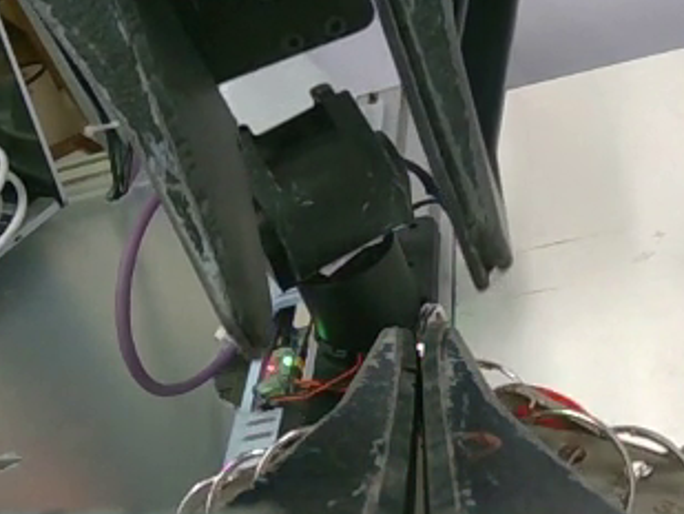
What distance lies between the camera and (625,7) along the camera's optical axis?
759 mm

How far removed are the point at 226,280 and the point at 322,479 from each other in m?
0.076

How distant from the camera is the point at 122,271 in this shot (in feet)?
2.152

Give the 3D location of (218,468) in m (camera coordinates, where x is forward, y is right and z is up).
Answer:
(0.524, -0.065, -0.113)

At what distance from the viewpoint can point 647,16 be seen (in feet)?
2.502

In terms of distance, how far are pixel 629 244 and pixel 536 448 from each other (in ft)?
1.561

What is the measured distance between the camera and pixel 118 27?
15.4cm

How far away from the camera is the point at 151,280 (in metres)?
0.695

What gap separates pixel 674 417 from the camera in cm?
43.6

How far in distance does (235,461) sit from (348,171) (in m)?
0.163

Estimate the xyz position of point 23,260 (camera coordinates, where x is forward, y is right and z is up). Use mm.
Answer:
(784, -250, -2)

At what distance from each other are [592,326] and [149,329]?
0.301 m

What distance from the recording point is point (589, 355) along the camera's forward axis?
1.600 ft

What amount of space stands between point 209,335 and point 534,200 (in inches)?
8.93

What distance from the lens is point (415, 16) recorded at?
14.7cm

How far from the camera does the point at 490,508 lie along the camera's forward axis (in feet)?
0.259

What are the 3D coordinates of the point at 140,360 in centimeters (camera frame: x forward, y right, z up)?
(60.7, -12.2, -6.3)
